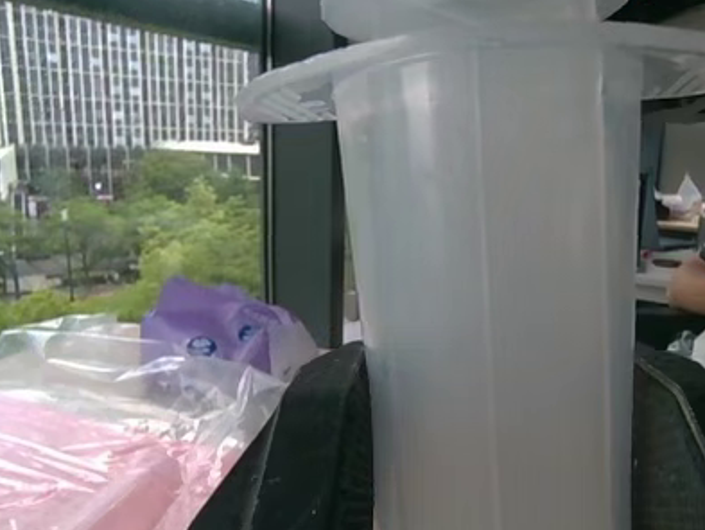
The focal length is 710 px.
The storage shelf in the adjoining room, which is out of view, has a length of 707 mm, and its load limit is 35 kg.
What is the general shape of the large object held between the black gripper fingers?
It is roughly cylindrical, tapering slightly toward the bottom, with a wide rim near the top.
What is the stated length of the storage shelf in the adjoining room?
The stated length of the storage shelf is 707 mm.
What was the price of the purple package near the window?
The price of the purple package cannot be determined from the photo.
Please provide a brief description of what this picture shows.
A black gripper holds a translucent plastic container indoors beside a window, with a purple package and a pink item in clear plastic nearby, and trees and a large building outside.
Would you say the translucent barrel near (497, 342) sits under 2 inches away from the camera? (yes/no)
No
